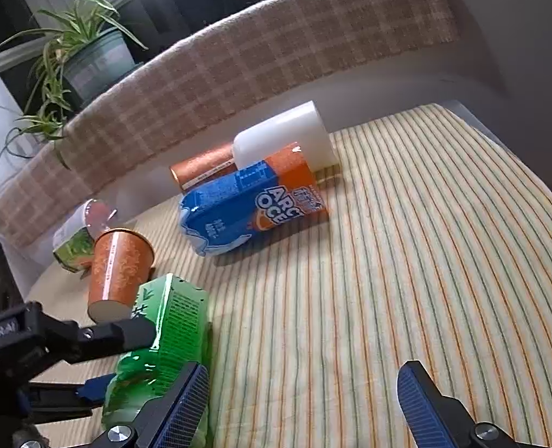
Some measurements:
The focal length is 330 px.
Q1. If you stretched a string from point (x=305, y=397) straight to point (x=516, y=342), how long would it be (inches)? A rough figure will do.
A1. 5 inches

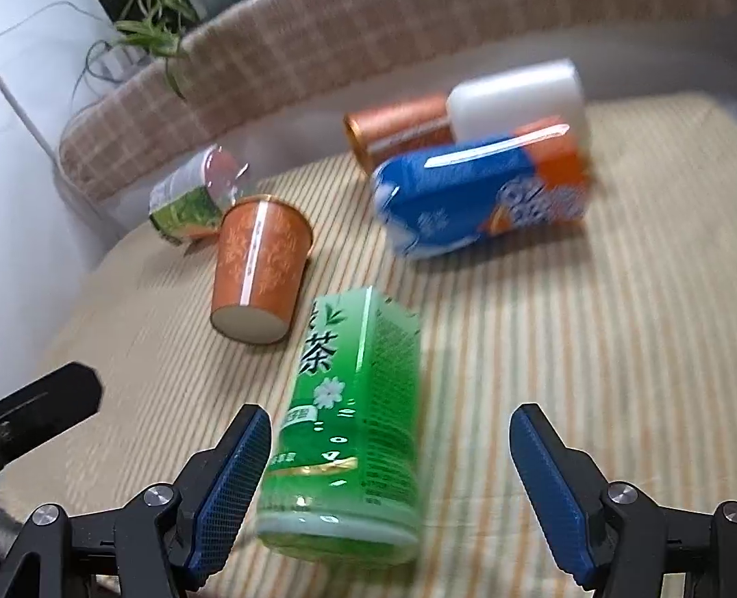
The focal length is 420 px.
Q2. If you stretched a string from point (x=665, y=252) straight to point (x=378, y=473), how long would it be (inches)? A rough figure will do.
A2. 8 inches

